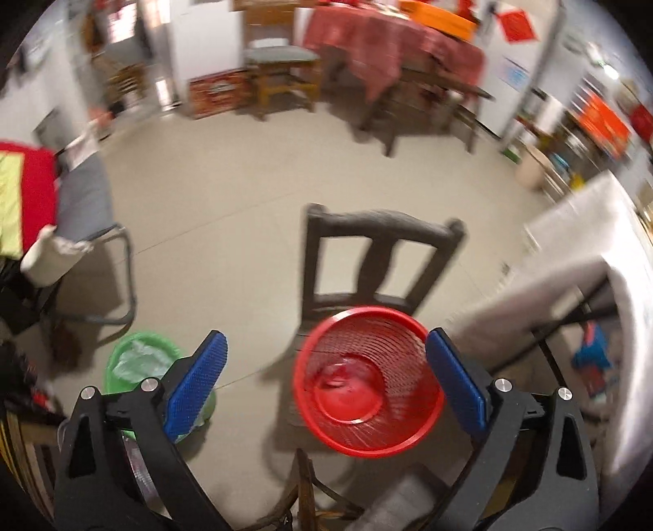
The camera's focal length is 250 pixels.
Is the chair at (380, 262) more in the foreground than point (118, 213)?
yes

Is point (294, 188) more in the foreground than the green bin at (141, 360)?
no

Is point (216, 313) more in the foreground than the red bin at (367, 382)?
no

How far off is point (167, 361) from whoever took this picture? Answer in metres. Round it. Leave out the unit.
0.44

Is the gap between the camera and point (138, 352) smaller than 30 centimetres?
no

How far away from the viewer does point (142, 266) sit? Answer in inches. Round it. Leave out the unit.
31

